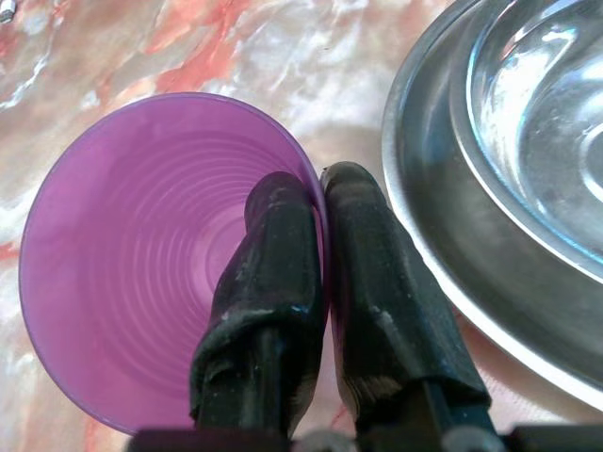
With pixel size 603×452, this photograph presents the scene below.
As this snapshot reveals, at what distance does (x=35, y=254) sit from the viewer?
0.358ft

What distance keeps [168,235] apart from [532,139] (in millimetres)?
152

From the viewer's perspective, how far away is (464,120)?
0.127m

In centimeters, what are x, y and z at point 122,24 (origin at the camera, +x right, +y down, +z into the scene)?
(-15.9, -17.4, 33.6)

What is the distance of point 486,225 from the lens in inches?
5.01

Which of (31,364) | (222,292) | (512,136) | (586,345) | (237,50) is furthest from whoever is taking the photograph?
(237,50)

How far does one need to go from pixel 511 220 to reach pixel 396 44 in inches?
5.89

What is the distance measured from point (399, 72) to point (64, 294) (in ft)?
0.521

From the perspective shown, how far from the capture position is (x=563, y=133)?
0.508 ft

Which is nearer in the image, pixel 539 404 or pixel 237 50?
pixel 539 404

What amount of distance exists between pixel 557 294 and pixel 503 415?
0.047 m

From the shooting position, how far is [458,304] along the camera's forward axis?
12.3 cm

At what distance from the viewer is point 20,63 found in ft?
1.185

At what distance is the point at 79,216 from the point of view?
0.119 meters

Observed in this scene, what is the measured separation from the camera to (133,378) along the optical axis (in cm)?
11.0

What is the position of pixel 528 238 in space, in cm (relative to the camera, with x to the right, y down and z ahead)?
(6.7, 0.5, 11.3)

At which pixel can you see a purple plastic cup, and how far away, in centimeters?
[141,254], 13.7 centimeters

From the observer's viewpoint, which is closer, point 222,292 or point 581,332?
point 222,292
